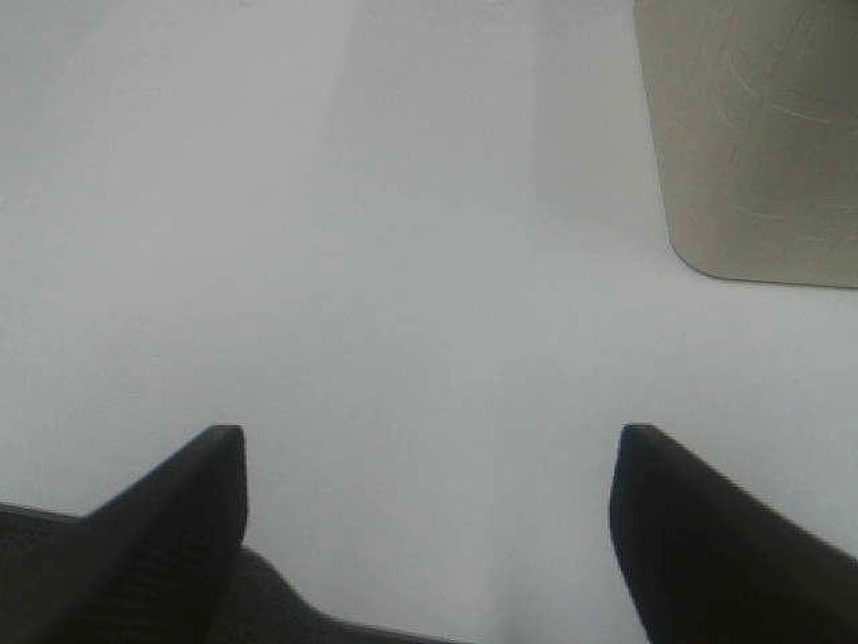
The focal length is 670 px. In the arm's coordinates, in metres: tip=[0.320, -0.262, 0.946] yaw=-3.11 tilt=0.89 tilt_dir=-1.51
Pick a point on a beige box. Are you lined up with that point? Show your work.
Beige box: at (751, 136)
Spot straight below the gripper: (436, 606)
Offset right in the image ~ 0.156 m
Offset up in the image ~ 0.200 m
Image right, in the arm's axes = (cos(yaw), sin(yaw)) = (cos(-3.11), sin(-3.11)) = (-1.000, -0.032)
Image up, in the arm's axes = (-sin(yaw), cos(yaw)) = (0.032, -1.000)
Move = offset right * image right + offset up * image up = 0.156 * (-1.000, -0.032) + 0.200 * (0.032, -1.000) = (-0.150, -0.205) m
Target = tip + move = (0.320, -0.262) + (-0.150, -0.205) = (0.170, -0.467) m
Length of the move = sqrt((-0.150)**2 + (-0.205)**2) = 0.254 m
Lined up (within 0.02 m)? 0.254 >= 0.02, so no
